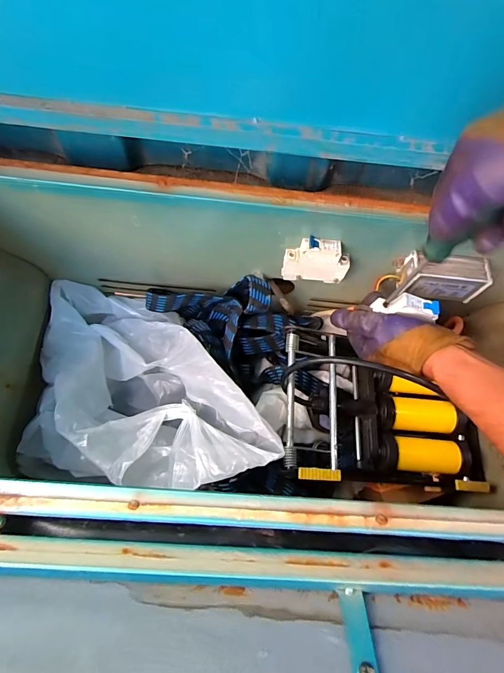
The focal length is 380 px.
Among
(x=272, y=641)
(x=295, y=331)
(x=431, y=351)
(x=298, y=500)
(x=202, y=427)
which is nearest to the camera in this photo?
(x=272, y=641)

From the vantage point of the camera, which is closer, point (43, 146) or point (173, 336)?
point (43, 146)

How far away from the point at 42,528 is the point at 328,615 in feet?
0.659

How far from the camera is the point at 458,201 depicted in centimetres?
26.1

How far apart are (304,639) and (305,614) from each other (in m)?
0.013

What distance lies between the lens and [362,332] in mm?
442

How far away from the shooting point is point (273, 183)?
41.8cm

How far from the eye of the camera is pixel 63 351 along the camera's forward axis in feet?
1.742

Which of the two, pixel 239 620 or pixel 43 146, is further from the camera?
pixel 43 146

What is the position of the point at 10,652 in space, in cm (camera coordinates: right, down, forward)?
(-13.6, 17.8, 21.5)

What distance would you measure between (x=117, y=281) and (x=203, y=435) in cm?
27.6

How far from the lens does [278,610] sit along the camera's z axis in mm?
242

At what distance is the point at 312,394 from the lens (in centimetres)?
52.6

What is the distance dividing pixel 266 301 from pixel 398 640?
1.176 feet

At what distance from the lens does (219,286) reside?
0.549m

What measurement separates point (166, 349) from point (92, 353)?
97 millimetres

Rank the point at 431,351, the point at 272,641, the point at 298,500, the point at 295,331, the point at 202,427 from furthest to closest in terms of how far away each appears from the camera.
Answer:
1. the point at 295,331
2. the point at 202,427
3. the point at 431,351
4. the point at 298,500
5. the point at 272,641

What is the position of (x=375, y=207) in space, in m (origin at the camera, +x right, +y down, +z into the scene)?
(0.122, -0.127, 0.374)

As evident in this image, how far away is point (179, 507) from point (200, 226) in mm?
292

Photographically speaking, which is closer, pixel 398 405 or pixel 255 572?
pixel 255 572

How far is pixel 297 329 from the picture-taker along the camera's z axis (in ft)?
1.582

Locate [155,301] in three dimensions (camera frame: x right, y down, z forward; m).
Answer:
(-0.132, -0.048, 0.519)

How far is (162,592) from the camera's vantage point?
246 mm
